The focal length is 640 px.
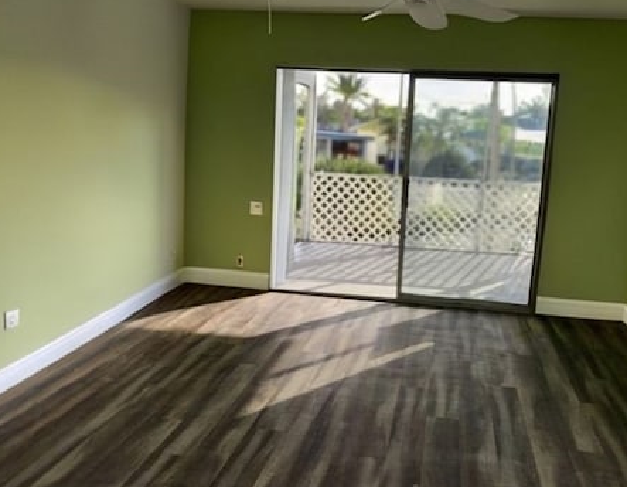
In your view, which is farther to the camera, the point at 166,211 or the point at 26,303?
the point at 166,211

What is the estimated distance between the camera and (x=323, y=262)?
293 inches

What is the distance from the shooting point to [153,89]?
5.15 metres

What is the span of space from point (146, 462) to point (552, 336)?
332 cm

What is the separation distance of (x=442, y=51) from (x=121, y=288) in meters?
3.19

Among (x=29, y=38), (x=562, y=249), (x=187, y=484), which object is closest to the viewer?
(x=187, y=484)

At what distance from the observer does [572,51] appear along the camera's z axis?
5138 millimetres

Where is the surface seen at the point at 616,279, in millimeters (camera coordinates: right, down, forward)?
(2590, 308, 5333)

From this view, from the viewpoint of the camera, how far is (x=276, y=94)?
5.71 m

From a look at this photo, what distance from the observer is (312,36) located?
18.1 feet

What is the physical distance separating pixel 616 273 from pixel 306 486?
3806mm

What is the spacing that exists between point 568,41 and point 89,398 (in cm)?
440

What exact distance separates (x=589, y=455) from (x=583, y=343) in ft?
6.11

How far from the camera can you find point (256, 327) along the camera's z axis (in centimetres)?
482

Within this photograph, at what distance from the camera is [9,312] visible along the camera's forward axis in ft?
11.6

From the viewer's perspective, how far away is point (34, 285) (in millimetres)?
3759

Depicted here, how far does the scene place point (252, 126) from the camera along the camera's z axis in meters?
5.77

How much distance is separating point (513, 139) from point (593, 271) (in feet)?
4.34

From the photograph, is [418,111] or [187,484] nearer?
[187,484]

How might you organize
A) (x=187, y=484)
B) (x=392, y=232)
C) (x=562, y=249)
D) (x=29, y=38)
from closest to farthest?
1. (x=187, y=484)
2. (x=29, y=38)
3. (x=562, y=249)
4. (x=392, y=232)

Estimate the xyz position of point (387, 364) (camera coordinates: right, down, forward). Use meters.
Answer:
(0.48, 0.80, 4.15)

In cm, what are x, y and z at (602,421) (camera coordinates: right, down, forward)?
(158, 97, 337)

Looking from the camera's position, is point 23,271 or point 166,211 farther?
point 166,211
